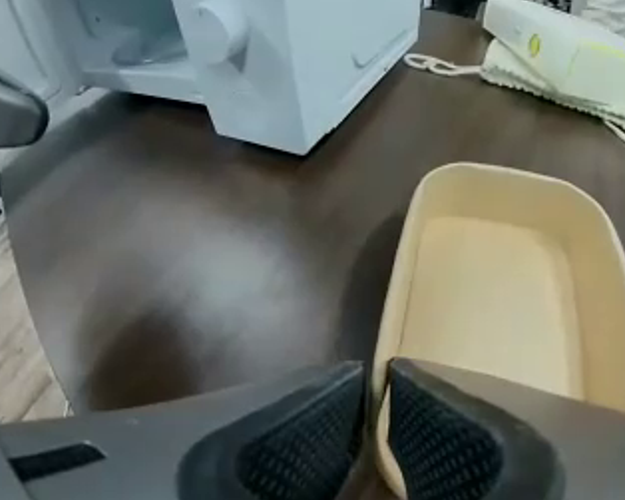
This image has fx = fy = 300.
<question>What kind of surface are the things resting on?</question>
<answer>A dark brown tabletop</answer>
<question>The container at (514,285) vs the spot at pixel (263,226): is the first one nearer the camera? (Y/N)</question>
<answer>Y</answer>
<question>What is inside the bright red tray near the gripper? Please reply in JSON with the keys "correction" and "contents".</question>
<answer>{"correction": "The tray near the gripper is beige, not red.", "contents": "It looks empty."}</answer>
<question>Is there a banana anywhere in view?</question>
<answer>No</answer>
